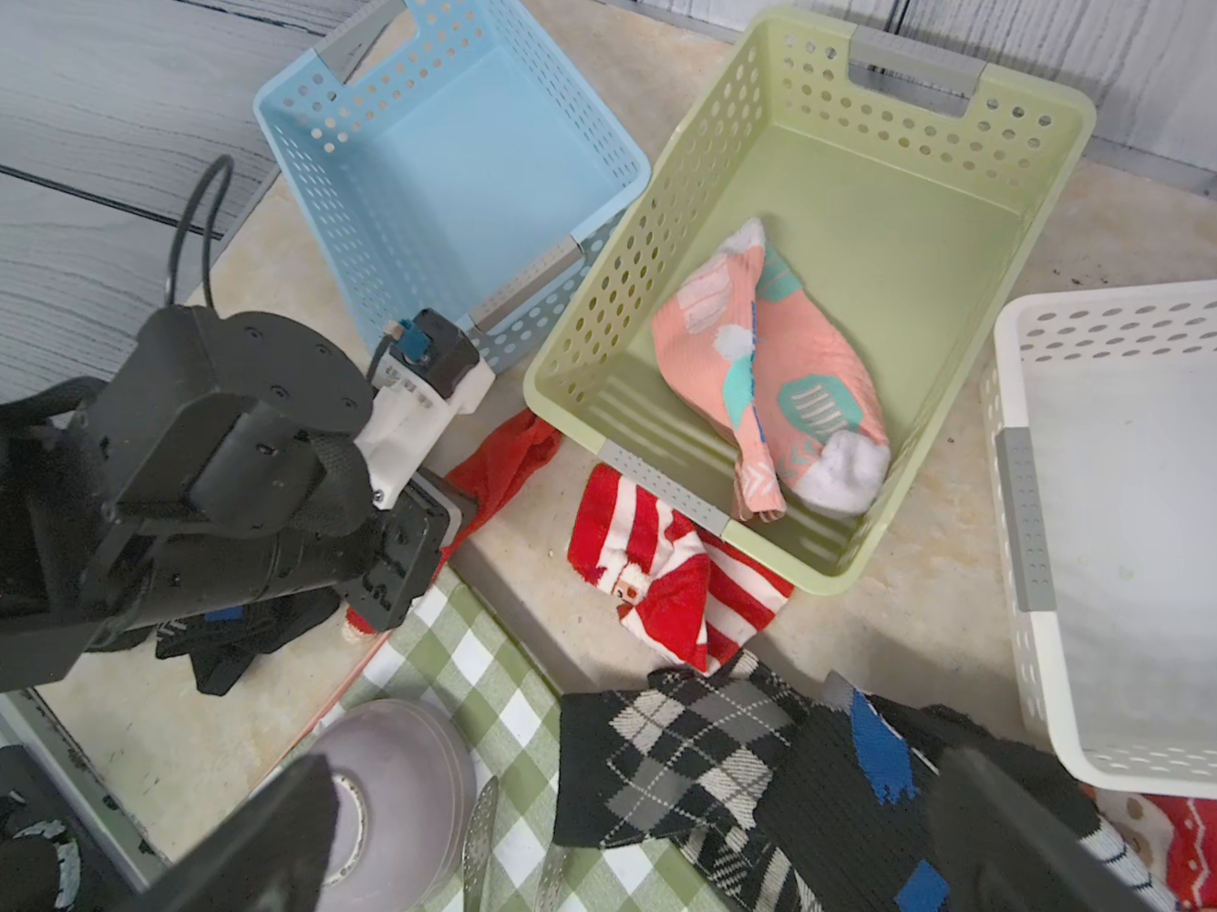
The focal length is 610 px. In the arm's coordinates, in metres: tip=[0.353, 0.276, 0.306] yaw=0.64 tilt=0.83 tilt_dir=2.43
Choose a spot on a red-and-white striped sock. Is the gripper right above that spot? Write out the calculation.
Red-and-white striped sock: at (665, 575)
Going straight down, the gripper lands at: (751, 684)
Error right in the image: about -0.045 m
Error up in the image: about 0.053 m
Image right, in the arm's axes = (cos(yaw), sin(yaw)) = (cos(0.64), sin(0.64)) = (0.802, 0.597)
Image up, in the arm's axes = (-sin(yaw), cos(yaw)) = (-0.597, 0.802)
Move = error right * image right + error up * image up = -0.045 * (0.802, 0.597) + 0.053 * (-0.597, 0.802) = (-0.068, 0.016) m
Goal = tip + move = (0.353, 0.276) + (-0.068, 0.016) = (0.285, 0.292) m
Length of the move = sqrt((-0.068)^2 + 0.016^2) = 0.070 m
Lined up (within 0.02 m)? 0.070 >= 0.02, so no
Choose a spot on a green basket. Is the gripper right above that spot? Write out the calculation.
Green basket: at (685, 215)
Going straight down, the gripper lands at: (751, 684)
Error right in the image: about -0.028 m
Error up in the image: about 0.277 m
Image right, in the arm's axes = (cos(yaw), sin(yaw)) = (cos(0.64), sin(0.64)) = (0.802, 0.597)
Image up, in the arm's axes = (-sin(yaw), cos(yaw)) = (-0.597, 0.802)
Move = error right * image right + error up * image up = -0.028 * (0.802, 0.597) + 0.277 * (-0.597, 0.802) = (-0.188, 0.205) m
Goal = tip + move = (0.353, 0.276) + (-0.188, 0.205) = (0.165, 0.481) m
Length of the move = sqrt((-0.188)^2 + 0.205^2) = 0.278 m
Lined up (within 0.02 m)? 0.278 >= 0.02, so no
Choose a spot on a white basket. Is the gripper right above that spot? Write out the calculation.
White basket: at (1026, 499)
Going straight down, the gripper lands at: (751, 684)
Error right in the image: about 0.132 m
Error up in the image: about 0.079 m
Image right, in the arm's axes = (cos(yaw), sin(yaw)) = (cos(0.64), sin(0.64)) = (0.802, 0.597)
Image up, in the arm's axes = (-sin(yaw), cos(yaw)) = (-0.597, 0.802)
Move = error right * image right + error up * image up = 0.132 * (0.802, 0.597) + 0.079 * (-0.597, 0.802) = (0.059, 0.142) m
Goal = tip + move = (0.353, 0.276) + (0.059, 0.142) = (0.412, 0.418) m
Length of the move = sqrt(0.059^2 + 0.142^2) = 0.154 m
Lined up (within 0.02 m)? 0.154 >= 0.02, so no
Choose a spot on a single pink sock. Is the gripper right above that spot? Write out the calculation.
Single pink sock: at (779, 365)
Going straight down, the gripper lands at: (751, 684)
Error right in the image: about 0.027 m
Error up in the image: about 0.170 m
Image right, in the arm's axes = (cos(yaw), sin(yaw)) = (cos(0.64), sin(0.64)) = (0.802, 0.597)
Image up, in the arm's axes = (-sin(yaw), cos(yaw)) = (-0.597, 0.802)
Move = error right * image right + error up * image up = 0.027 * (0.802, 0.597) + 0.170 * (-0.597, 0.802) = (-0.080, 0.152) m
Goal = tip + move = (0.353, 0.276) + (-0.080, 0.152) = (0.273, 0.428) m
Length of the move = sqrt((-0.080)^2 + 0.152^2) = 0.172 m
Lined up (within 0.02 m)? 0.172 >= 0.02, so no
